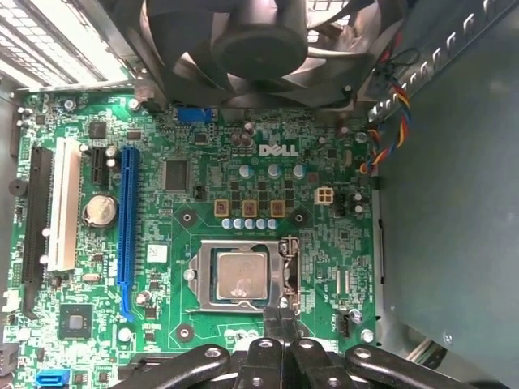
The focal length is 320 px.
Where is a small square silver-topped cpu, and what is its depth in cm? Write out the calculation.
Pixel: (242, 279)
Edges: (217, 275), (267, 275)
Size in pixels = 267 − 217 = 50 px
Real size ≈ 3.0 cm
Distance = focal length × real size ÷ size in pixels = 320 × 3.0 ÷ 50 = 19.2 cm
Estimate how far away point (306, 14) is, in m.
0.110
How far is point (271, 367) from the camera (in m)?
0.101
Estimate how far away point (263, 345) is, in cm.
11.8
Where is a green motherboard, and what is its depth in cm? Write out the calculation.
Pixel: (253, 192)
Edges: (12, 241), (372, 237)
Size in pixels = √((372 − 12)² + (241 − 237)²) = 360 px
Real size ≈ 23.1 cm
Distance = focal length × real size ÷ size in pixels = 320 × 23.1 ÷ 360 = 20.5 cm
